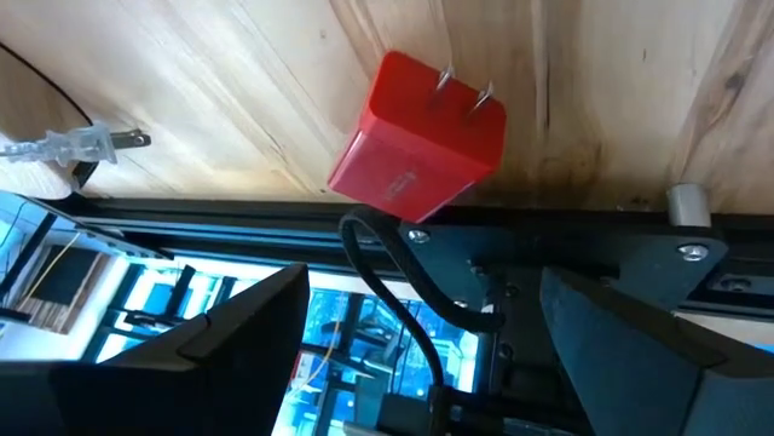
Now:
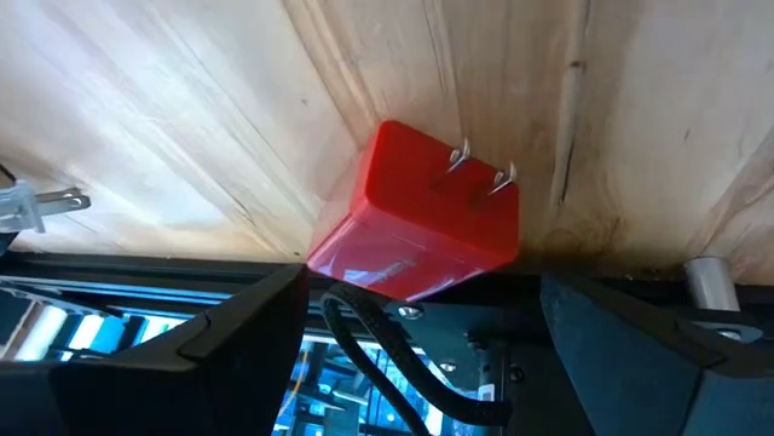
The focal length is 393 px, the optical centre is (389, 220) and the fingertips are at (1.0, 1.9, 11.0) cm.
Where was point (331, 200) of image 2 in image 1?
[349, 132]
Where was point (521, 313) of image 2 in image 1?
[517, 235]
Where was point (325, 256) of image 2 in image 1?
[343, 172]
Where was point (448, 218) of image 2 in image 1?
[439, 130]
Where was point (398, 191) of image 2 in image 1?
[398, 109]
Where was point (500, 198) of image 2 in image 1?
[484, 114]
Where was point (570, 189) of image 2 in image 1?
[553, 114]
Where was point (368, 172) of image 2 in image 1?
[372, 91]
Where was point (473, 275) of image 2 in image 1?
[468, 187]
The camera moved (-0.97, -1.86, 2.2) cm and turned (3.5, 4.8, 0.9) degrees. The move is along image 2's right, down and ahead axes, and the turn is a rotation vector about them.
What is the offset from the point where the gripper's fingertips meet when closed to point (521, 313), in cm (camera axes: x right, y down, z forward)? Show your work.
Match in image 1: (517, 235)
Lens distortion: small
With the camera's turn undone = (517, 235) rotated by (-3.5, -4.8, -0.9) degrees = (482, 257)
Parallax in y = 257 − 313 = -56 px
Pixels from centre = 257 − 220 = 37 px
Depth = (focal length × move down − pixels from centre × move ahead) ÷ parallax = (393 × (-1.86) − 37 × 2.2) ÷ (-56) = (-730.98 − 81.4) ÷ (-56) = -812.38 ÷ (-56) = 14.5 cm
Right of the camera = (x − centre x) × depth ÷ focal length = (521 − 389) × 14.5 ÷ 393 = 4.9 cm
Down from the camera = (y − centre y) × depth ÷ focal length = (313 − 220) × 14.5 ÷ 393 = 3.4 cm
From the fingertips = (right, down, depth) − fingertips = (4.9, 3.4, 14.5) − (1.0, 1.9, 11.0) = (3.9, 1.5, 3.5) cm
Between the fingers? no
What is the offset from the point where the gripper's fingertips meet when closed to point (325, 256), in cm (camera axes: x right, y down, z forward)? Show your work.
Match in image 1: (343, 172)
Lens distortion: small
With the camera's turn undone = (343, 172) rotated by (-3.5, -4.8, -0.9) degrees = (309, 197)
Parallax in y = 197 − 256 = -59 px
Pixels from centre = 197 − 220 = -23 px
Depth = (focal length × move down − pixels from centre × move ahead) ÷ parallax = (393 × (-1.86) − (-23) × 2.2) ÷ (-59) = (-730.98 − (-50.6)) ÷ (-59) = -680.38 ÷ (-59) = 11.5 cm
Right of the camera = (x − centre x) × depth ÷ focal length = (325 − 389) × 11.5 ÷ 393 = -1.9 cm
Down from the camera = (y − centre y) × depth ÷ focal length = (256 − 220) × 11.5 ÷ 393 = 1.1 cm
From the fingertips = (right, down, depth) − fingertips = (-1.9, 1.1, 11.5) − (1.0, 1.9, 11.0) = (-2.9, -0.8, 0.5) cm
Between the fingers? maybe
